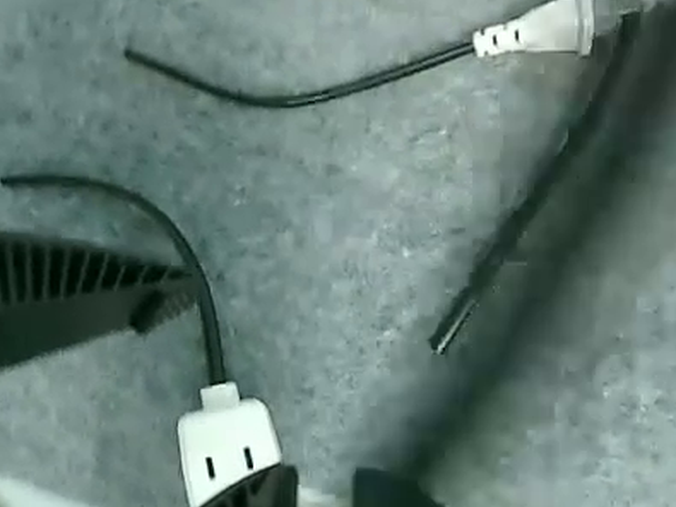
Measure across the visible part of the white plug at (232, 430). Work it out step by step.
Physical size ≈ 2.9 cm
Opposite edges: (182, 459), (267, 411)
Apparent size = √((267 - 182)² + (459 - 411)²) = 98 px
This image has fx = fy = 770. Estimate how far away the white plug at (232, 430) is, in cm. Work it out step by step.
Depth = focal length · physical size / apparent size = 770 · 2.9 / 98 = 22.8 cm
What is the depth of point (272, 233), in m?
0.26
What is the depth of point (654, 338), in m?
0.24
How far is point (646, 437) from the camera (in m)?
0.24
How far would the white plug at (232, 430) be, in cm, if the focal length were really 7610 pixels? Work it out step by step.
Depth = focal length · physical size / apparent size = 7610 · 2.9 / 98 = 225.2 cm
